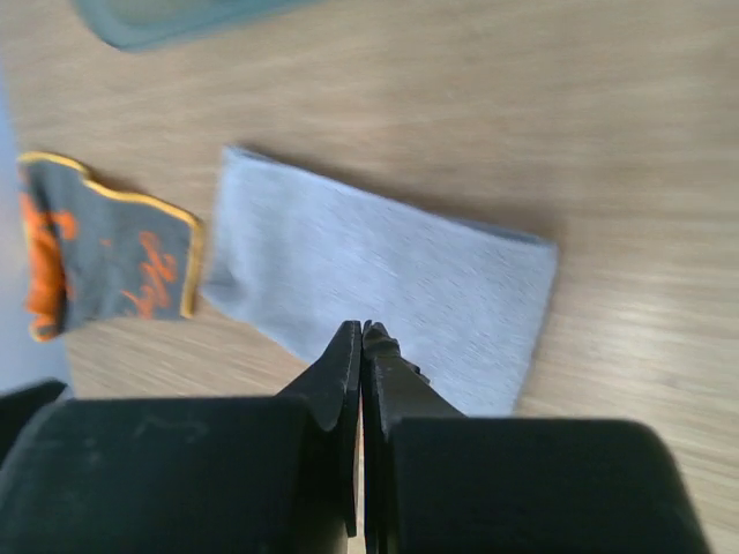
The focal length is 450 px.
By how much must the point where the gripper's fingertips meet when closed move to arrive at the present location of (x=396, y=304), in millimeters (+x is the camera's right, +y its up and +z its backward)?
(18, 2, -120)

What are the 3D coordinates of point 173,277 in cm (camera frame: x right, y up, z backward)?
(-18.6, -0.1, -42.3)

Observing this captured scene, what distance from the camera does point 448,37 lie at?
232 mm

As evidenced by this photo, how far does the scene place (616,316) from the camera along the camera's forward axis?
22.0cm

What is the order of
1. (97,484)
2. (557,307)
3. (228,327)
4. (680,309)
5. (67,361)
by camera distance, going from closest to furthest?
(97,484)
(680,309)
(557,307)
(228,327)
(67,361)

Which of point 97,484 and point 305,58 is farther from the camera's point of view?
point 305,58

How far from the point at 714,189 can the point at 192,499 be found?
226 millimetres

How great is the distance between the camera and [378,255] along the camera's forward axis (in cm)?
26.7

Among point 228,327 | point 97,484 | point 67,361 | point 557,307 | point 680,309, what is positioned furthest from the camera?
point 67,361

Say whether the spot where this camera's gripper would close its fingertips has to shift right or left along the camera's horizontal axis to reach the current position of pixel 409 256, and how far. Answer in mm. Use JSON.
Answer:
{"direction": "right", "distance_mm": 24}

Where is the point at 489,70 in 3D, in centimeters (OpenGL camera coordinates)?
(5.9, 10.3, -22.5)

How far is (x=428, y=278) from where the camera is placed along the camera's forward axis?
251mm

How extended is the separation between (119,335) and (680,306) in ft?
1.797

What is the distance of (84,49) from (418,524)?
1.754ft

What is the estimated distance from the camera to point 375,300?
0.277m

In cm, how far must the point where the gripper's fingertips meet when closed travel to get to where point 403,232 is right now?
11.5

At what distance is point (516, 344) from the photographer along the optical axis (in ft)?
0.771

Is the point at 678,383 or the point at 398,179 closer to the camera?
the point at 678,383

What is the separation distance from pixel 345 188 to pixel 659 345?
0.602 feet

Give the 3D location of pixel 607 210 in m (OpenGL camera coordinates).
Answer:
(0.111, 0.031, -0.211)

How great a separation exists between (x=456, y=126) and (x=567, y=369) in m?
0.143

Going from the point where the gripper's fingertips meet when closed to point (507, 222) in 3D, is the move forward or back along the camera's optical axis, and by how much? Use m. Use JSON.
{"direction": "forward", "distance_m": 0.090}

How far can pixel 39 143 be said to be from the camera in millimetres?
526

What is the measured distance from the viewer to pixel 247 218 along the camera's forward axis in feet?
1.094

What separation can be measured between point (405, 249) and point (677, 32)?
0.153m

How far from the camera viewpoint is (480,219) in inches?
9.73
